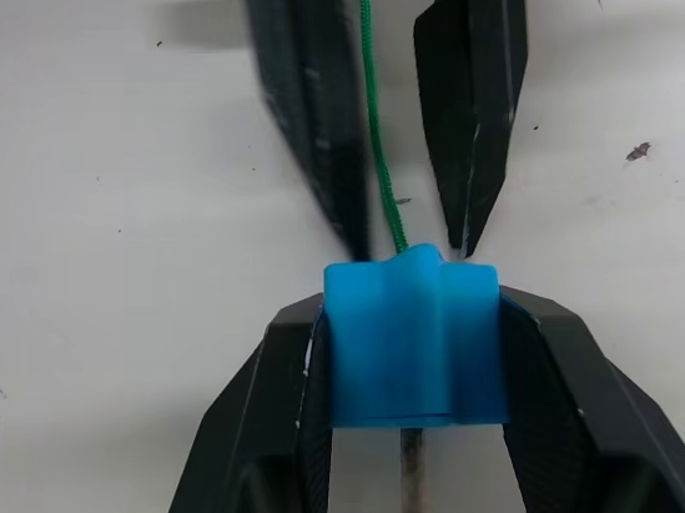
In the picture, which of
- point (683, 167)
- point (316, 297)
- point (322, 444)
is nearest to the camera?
point (322, 444)

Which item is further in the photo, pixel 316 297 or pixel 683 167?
pixel 683 167

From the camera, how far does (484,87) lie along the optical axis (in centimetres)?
8.8

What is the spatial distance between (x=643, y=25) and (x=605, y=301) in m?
0.077

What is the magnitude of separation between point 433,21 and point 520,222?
1.85 inches

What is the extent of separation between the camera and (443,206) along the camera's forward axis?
104 millimetres

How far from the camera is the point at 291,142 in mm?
89

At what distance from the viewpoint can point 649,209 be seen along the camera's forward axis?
11.2cm

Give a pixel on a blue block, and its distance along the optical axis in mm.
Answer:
(417,342), 78 mm

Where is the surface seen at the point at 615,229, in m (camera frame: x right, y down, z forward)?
(0.063, -0.006, 0.110)

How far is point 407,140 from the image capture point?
11.5cm

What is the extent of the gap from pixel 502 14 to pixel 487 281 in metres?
0.047

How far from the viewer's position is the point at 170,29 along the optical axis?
0.418 feet

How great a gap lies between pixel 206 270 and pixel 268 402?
5.2cm

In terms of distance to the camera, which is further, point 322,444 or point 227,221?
point 227,221

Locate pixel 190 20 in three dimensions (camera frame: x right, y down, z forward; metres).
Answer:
(-0.039, -0.061, 0.128)

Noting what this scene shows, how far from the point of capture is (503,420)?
78mm

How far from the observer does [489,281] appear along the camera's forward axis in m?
0.085
